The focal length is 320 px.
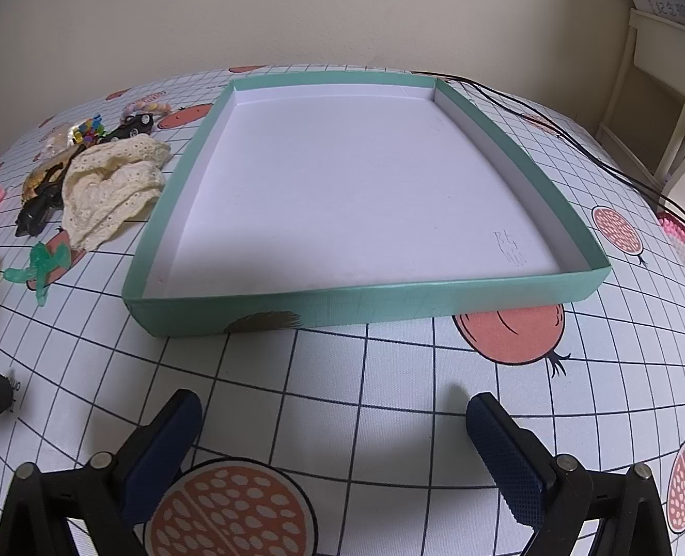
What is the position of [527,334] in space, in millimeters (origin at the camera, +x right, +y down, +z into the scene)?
(90, 26, 134)

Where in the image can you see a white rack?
[667,93]

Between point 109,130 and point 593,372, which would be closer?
point 593,372

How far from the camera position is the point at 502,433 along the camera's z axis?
3.05 inches

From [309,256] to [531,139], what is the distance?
30.5cm

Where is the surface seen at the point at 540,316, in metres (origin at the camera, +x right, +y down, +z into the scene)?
(0.103, 0.018, 0.141)

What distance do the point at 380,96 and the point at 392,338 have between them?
29.6 cm

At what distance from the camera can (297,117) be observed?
0.268m

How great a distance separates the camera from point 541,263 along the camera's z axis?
162 millimetres

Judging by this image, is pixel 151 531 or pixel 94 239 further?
pixel 94 239

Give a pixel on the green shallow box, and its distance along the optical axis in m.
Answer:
(377, 299), 0.120 m

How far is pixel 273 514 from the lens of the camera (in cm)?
8.5

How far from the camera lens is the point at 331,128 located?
0.824 feet

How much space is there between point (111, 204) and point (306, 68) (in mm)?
389

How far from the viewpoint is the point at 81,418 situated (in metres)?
0.097

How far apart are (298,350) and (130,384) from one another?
78 millimetres

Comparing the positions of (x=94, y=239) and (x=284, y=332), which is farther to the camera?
(x=94, y=239)

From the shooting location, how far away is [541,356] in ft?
0.415

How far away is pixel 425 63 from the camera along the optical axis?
442mm
